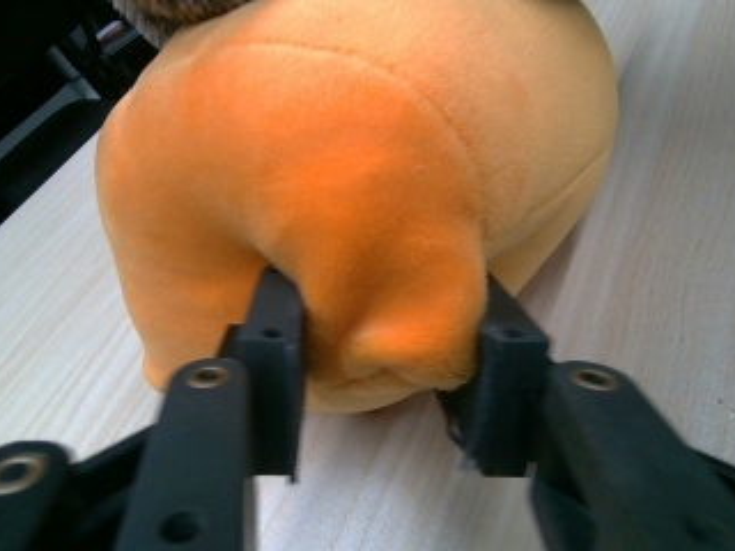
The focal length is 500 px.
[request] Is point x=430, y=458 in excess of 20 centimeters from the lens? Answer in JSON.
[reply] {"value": false}
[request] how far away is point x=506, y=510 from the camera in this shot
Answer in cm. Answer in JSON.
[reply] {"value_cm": 11.1}
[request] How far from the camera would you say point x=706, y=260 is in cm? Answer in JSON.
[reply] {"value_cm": 13.2}
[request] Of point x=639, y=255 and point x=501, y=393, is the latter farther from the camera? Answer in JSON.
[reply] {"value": false}
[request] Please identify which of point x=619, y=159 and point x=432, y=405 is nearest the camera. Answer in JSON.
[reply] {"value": "point x=432, y=405"}
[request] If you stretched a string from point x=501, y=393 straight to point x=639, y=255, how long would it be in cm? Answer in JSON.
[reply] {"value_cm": 8.7}
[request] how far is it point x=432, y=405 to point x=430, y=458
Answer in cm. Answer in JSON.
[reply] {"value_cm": 1.4}
